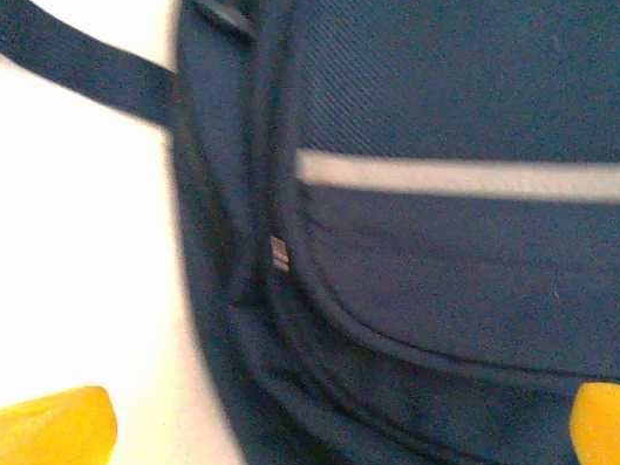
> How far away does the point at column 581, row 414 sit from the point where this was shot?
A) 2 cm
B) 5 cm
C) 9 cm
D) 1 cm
C
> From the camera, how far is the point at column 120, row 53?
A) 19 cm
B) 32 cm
A
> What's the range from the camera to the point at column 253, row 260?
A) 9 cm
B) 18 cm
B
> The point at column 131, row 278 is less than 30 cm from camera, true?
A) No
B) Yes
B
